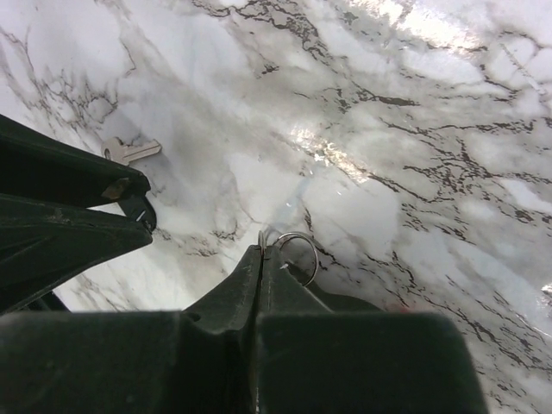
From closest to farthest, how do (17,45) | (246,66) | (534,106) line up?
(534,106) < (246,66) < (17,45)

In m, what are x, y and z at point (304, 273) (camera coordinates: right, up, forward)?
(0.012, -0.030, 0.156)

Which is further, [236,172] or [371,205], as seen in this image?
[236,172]

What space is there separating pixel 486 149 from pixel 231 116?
0.332 feet

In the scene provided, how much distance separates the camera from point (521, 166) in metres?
0.102

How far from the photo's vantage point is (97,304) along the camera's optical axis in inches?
11.04

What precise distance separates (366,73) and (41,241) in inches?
5.22

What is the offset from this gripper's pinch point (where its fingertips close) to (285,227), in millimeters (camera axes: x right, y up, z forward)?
(10, 11, 6)

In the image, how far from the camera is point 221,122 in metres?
0.157

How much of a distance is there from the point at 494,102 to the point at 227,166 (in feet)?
0.358

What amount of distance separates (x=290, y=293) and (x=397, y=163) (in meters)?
0.063

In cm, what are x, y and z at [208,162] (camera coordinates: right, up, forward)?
(-3.5, 2.3, 16.8)

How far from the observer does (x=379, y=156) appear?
0.123m

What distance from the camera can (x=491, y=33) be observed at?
9.6cm

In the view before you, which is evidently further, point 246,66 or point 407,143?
point 246,66

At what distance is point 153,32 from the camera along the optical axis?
0.532 ft

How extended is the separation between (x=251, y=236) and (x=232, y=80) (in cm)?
7.3

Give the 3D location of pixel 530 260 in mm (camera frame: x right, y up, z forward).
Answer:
(81, -16, 107)

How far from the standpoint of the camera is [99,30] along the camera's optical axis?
0.595 ft

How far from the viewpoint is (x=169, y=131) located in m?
0.176

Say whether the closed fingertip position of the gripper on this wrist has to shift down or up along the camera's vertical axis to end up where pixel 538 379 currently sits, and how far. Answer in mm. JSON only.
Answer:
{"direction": "down", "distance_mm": 40}

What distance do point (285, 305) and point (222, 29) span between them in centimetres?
11.8

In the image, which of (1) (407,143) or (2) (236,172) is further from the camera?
(2) (236,172)

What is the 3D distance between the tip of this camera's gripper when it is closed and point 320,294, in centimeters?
3.2

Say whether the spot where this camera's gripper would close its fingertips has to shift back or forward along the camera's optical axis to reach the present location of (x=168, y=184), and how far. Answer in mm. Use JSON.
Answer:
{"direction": "forward", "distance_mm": 39}

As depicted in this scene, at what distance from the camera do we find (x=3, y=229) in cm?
11.3

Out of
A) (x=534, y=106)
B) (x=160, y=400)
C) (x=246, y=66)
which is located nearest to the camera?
(x=160, y=400)
